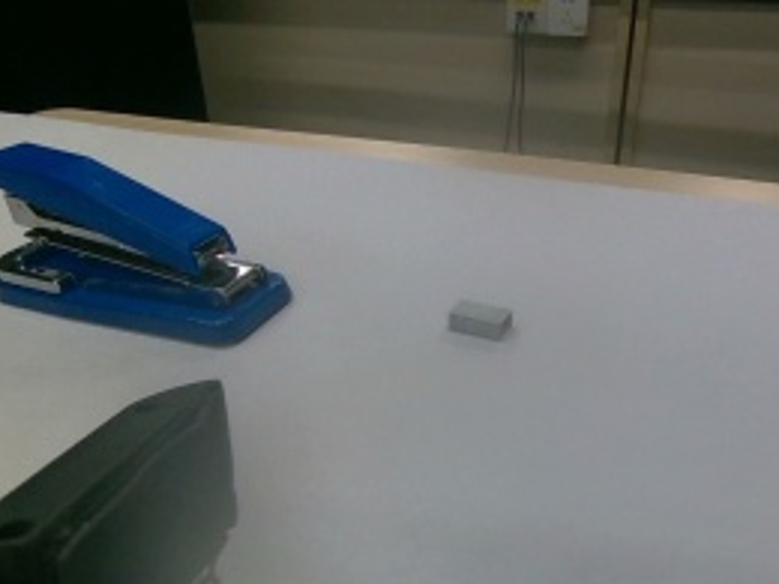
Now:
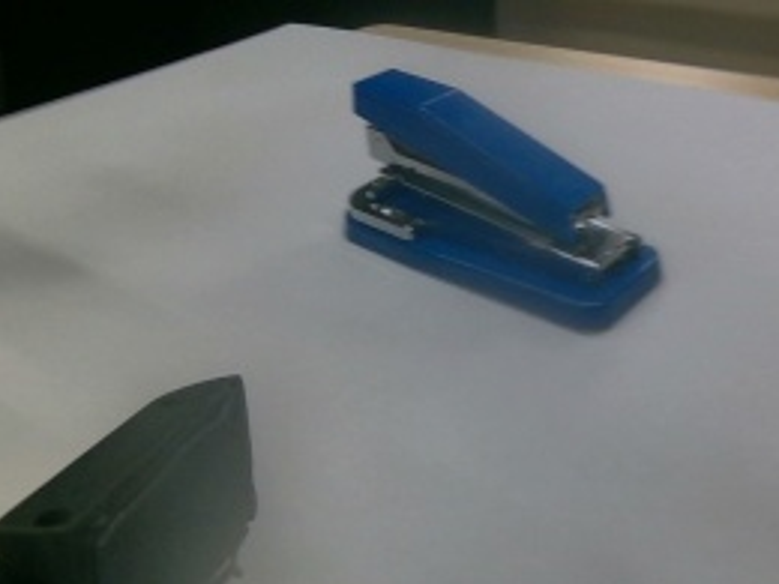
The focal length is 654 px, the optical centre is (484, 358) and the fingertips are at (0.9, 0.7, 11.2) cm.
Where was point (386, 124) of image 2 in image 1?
[22, 191]
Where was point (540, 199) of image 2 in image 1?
[168, 242]
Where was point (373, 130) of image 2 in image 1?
[11, 198]
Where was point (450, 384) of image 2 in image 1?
[94, 405]
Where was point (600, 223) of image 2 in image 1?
[228, 257]
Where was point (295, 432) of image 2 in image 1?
out of view
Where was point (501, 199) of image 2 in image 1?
[136, 246]
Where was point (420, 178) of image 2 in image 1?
[66, 237]
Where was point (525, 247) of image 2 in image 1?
[165, 285]
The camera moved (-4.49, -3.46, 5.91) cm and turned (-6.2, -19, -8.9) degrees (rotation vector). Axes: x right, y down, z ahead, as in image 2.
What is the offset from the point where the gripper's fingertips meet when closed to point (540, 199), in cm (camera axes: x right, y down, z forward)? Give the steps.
In image 1: (168, 242)
Lens distortion: small
With the camera's turn undone = (168, 242) rotated by (6.2, 19, 8.9) degrees = (426, 152)
Parallax in x = 426 − 540 = -114 px
Pixels from centre = 426 − 484 = -58 px
Depth = (focal length × move right − pixels from centre × move ahead) / parallax = (654 × (-4.49) − (-58) × 5.91) / (-114) = (-2936.46 − (-342.78)) / (-114) = -2593.68 / (-114) = 22.8 cm
Right of the camera = (x − centre x) × depth / focal length = (540 − 484) × 22.8 / 654 = 2.0 cm
Down from the camera = (y − centre y) × depth / focal length = (199 − 358) × 22.8 / 654 = -5.5 cm
Offset = (right, down, depth) − fingertips = (2.0, -5.5, 22.8) − (0.9, 0.7, 11.2) = (1.1, -6.2, 11.6) cm
Between the fingers? no
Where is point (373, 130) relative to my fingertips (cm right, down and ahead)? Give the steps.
In image 1: (11, 198)
Lens distortion: small
With the camera's turn undone = (11, 198) rotated by (6.2, 19, 8.9) degrees = (305, 103)
Parallax in x = 305 − 373 = -68 px
Pixels from centre = 305 − 484 = -179 px
Depth = (focal length × move right − pixels from centre × move ahead) / parallax = (654 × (-4.49) − (-179) × 5.91) / (-68) = (-2936.46 − (-1057.89)) / (-68) = -1878.57 / (-68) = 27.6 cm
Right of the camera = (x − centre x) × depth / focal length = (373 − 484) × 27.6 / 654 = -4.7 cm
Down from the camera = (y − centre y) × depth / focal length = (130 − 358) × 27.6 / 654 = -9.6 cm
Offset = (right, down, depth) − fingertips = (-4.7, -9.6, 27.6) − (0.9, 0.7, 11.2) = (-5.6, -10.3, 16.4) cm
Between the fingers? no
